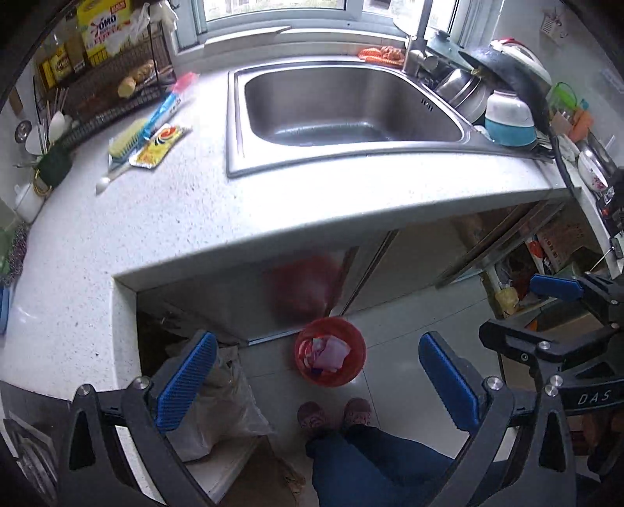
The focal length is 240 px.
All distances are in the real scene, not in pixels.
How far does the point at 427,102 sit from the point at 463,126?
0.378 ft

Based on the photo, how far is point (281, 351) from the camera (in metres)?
0.829

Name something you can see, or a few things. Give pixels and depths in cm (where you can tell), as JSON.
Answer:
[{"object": "brush", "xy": [125, 142]}, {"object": "yellow wrapper", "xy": [158, 145], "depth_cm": 25.1}, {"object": "blue-pink tube", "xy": [168, 103], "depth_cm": 26.4}, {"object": "red trash bin", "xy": [330, 351], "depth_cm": 76.4}, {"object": "white counter", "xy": [156, 218], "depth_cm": 19.9}, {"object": "steel sink", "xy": [343, 105], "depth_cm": 51.2}]

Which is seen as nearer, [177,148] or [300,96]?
[177,148]

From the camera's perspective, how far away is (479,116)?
1.104ft

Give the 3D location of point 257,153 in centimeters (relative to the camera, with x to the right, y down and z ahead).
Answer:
(-6.4, -12.3, 24.1)

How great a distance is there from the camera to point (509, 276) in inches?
33.91

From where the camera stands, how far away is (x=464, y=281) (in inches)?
39.34

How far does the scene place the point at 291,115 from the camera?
502 mm

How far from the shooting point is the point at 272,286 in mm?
366

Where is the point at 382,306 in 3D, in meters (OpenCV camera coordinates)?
(0.274, 0.180, 0.930)

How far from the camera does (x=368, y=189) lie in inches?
8.66

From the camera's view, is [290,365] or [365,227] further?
[290,365]

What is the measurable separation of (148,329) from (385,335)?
0.811 metres

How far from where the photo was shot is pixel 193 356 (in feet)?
0.288

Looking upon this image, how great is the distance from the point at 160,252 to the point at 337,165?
0.196 metres

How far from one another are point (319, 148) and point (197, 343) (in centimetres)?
23.0

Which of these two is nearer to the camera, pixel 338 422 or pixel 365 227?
pixel 365 227
